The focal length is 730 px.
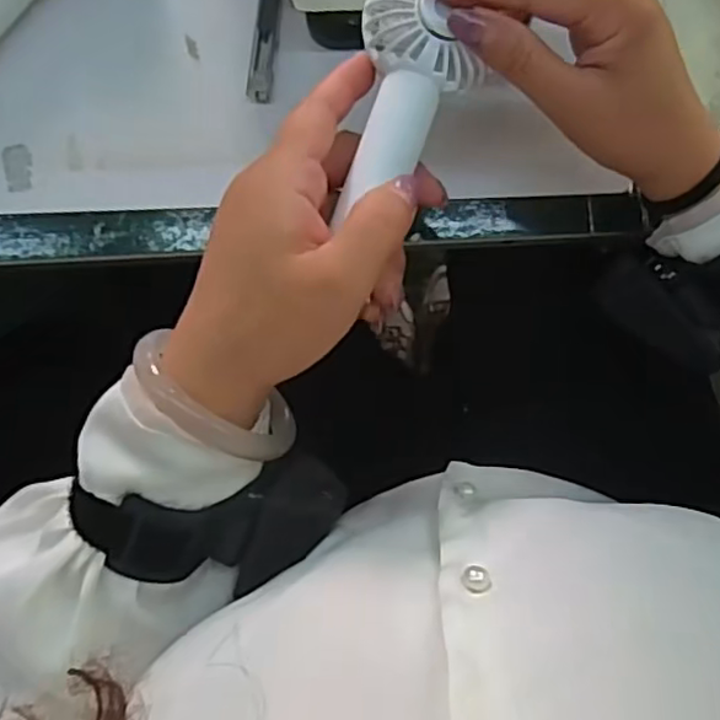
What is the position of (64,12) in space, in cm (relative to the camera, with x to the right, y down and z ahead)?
(-14.5, -17.8, 38.9)

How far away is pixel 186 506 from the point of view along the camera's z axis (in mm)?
302

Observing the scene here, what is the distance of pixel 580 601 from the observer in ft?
0.80

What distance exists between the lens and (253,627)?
0.25 metres

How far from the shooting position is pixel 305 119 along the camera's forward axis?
0.28m

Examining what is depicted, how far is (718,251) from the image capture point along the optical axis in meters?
0.29

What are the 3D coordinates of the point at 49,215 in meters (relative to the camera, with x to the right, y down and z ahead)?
(-0.148, -0.074, 0.389)

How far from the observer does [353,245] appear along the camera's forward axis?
26.6cm

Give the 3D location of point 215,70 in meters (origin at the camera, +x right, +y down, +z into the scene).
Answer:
(-0.071, -0.151, 0.384)

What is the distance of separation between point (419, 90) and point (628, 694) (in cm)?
22.9

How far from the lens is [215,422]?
0.29 meters

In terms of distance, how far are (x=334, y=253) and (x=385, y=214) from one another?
0.078 ft

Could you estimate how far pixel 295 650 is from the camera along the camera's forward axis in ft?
0.80

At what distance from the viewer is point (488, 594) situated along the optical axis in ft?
0.84

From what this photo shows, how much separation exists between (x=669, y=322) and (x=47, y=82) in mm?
334

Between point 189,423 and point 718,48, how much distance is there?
1.072 feet

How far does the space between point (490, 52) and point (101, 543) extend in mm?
243

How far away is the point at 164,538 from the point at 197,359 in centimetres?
7.5
